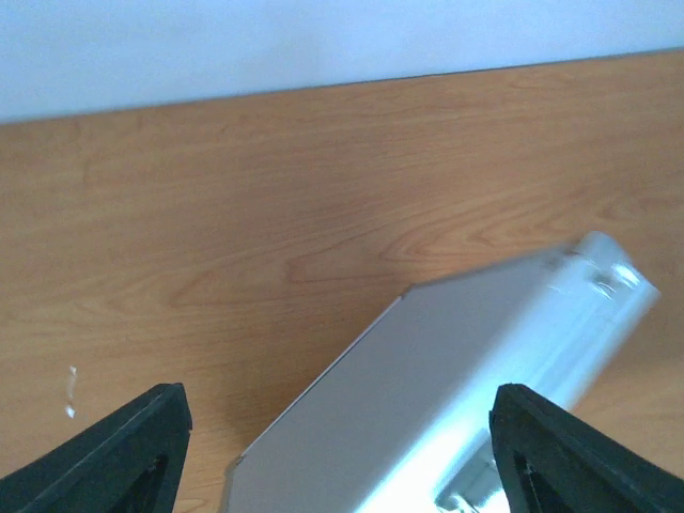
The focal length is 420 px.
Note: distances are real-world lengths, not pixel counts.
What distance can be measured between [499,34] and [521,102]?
0.249 ft

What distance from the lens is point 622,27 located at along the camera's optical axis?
1.512 feet

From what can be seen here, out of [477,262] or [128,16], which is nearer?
[128,16]

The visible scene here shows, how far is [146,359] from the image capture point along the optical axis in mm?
353

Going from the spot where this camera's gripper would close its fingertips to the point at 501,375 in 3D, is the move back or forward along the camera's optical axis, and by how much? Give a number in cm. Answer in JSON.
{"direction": "forward", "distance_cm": 4.4}

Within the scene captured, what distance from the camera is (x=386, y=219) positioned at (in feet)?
1.344

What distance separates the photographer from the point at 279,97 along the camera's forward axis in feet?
1.425

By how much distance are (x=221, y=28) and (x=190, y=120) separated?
0.317ft

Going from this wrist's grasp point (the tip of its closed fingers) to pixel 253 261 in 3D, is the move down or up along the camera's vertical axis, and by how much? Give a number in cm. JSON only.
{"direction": "up", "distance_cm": 3.2}

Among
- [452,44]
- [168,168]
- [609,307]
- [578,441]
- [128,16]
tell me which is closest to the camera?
[578,441]

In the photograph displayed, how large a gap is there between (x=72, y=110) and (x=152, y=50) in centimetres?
11.8

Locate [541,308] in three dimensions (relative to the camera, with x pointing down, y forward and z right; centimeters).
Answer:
(1.8, 14.9, 7.3)

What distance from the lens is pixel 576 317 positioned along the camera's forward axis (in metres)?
0.147

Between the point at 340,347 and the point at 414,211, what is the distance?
0.500 feet

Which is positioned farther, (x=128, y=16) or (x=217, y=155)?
(x=217, y=155)

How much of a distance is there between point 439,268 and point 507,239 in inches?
3.10

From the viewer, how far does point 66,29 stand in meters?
0.331

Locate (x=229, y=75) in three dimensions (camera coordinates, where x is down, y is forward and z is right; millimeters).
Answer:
(-183, 414, -108)

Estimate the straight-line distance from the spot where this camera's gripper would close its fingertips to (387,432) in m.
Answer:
0.065

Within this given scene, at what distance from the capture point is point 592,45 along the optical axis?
0.481 m

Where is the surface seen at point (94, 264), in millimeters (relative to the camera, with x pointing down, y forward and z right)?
(5, 370, -217)

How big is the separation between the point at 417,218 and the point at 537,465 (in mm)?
353

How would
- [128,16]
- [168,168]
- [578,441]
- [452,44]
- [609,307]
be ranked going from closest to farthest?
[578,441] → [609,307] → [128,16] → [168,168] → [452,44]

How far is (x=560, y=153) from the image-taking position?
452 millimetres

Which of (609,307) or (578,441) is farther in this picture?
(609,307)

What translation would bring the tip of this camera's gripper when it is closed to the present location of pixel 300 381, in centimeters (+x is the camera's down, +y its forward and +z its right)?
(7.1, 26.6, -3.3)

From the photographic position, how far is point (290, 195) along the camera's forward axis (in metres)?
0.406
